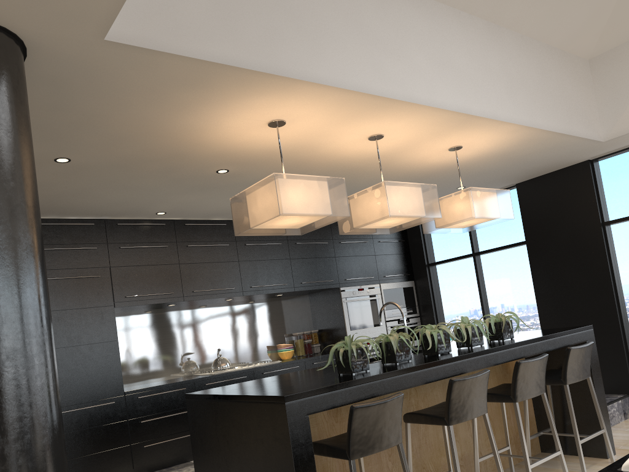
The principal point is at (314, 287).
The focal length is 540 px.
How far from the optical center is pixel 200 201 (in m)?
5.22

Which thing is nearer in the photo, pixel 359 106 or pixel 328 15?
pixel 328 15

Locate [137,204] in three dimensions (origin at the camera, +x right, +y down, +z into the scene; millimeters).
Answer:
(-1639, -770, 5032)

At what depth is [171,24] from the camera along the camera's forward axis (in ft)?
8.40

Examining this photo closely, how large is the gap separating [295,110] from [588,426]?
3.43 meters

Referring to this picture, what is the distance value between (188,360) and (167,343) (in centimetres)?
33

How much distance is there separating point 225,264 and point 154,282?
2.77ft

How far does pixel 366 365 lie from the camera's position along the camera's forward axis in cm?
327

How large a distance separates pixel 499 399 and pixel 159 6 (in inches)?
124

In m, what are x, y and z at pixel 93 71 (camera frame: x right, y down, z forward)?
(-1.06, -1.04, 2.60)

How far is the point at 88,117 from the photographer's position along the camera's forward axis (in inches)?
121

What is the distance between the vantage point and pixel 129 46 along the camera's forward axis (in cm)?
243

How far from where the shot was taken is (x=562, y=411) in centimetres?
462

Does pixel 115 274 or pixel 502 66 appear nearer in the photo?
pixel 502 66

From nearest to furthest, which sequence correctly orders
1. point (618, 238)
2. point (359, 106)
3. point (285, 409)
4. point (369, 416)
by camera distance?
point (285, 409) → point (369, 416) → point (359, 106) → point (618, 238)

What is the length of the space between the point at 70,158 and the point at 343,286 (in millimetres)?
4033

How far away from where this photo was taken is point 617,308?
5701 mm

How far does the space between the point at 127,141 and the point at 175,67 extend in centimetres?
99

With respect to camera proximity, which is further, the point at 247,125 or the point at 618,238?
the point at 618,238

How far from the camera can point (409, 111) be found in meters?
3.70

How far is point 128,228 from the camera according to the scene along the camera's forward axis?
545cm

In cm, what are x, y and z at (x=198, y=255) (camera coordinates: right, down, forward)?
(-125, -35, 587)

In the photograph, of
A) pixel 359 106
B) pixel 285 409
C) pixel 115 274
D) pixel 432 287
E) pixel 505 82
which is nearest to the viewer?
pixel 285 409
